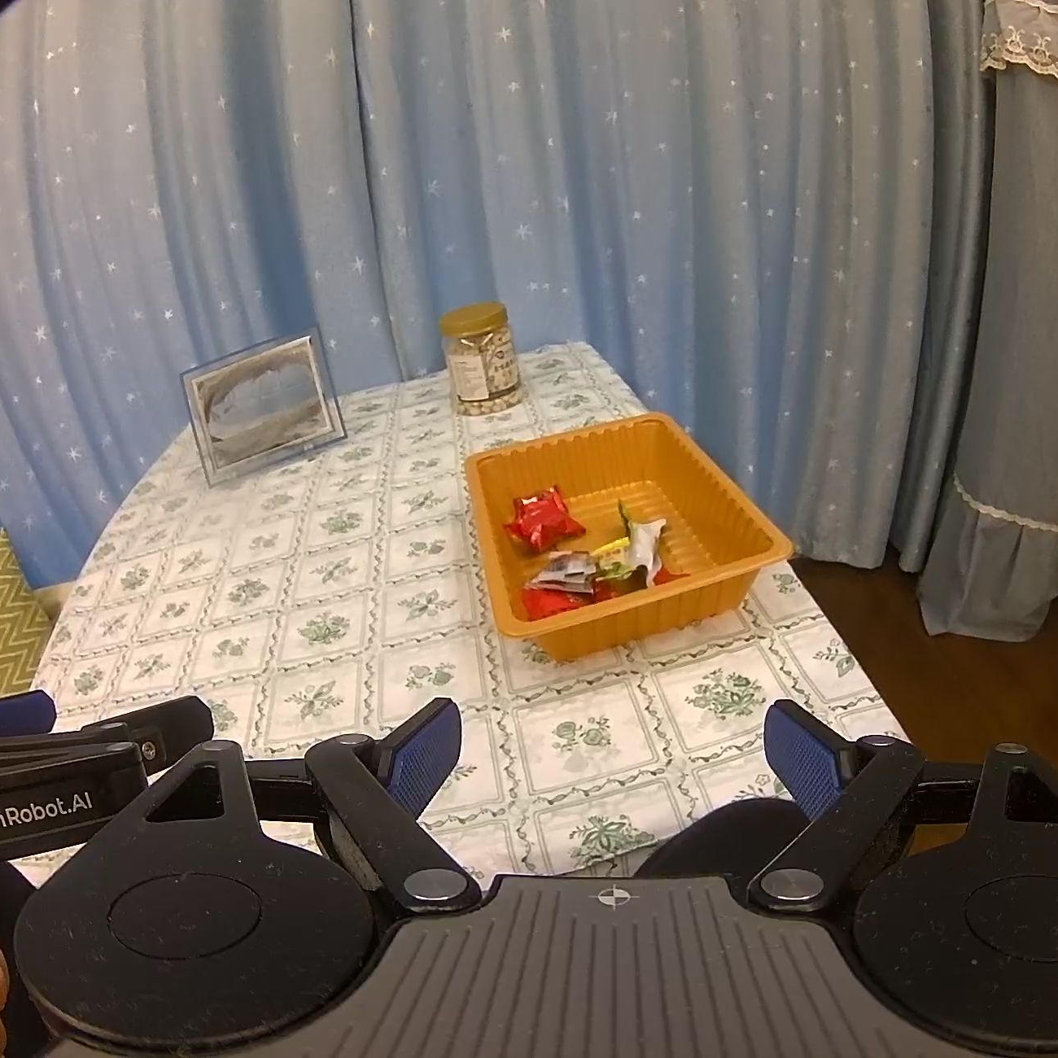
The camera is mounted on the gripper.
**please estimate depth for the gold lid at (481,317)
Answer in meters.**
0.765

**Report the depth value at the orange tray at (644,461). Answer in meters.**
0.635

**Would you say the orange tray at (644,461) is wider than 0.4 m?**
nope

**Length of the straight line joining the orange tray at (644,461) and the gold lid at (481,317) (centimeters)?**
33.4

